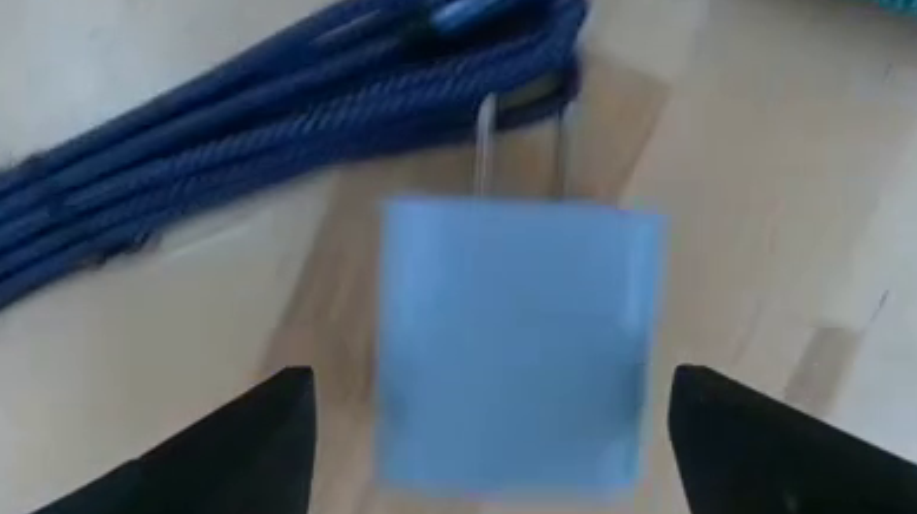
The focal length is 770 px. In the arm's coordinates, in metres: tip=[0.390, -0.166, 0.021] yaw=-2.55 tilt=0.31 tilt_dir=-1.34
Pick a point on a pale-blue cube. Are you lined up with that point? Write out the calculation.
Pale-blue cube: at (515, 347)
Spot straight below the gripper: (498, 398)
Error right in the picture ≈ 0.002 m
Error up in the picture ≈ 0.008 m
Picture right, in the arm's axes = (cos(yaw), sin(yaw)) = (cos(-2.55), sin(-2.55)) = (-0.830, -0.558)
Picture up, in the arm's axes = (-sin(yaw), cos(yaw)) = (0.558, -0.830)
Move = error right * picture right + error up * picture up = 0.002 * (-0.830, -0.558) + 0.008 * (0.558, -0.830) = (0.003, -0.008) m
New position = tip + move = (0.390, -0.166) + (0.003, -0.008) = (0.393, -0.174) m
Distance to move = sqrt(0.003^2 + (-0.008)^2) = 0.009 m
Lined up (within 0.02 m)? 0.009 < 0.02, so yes
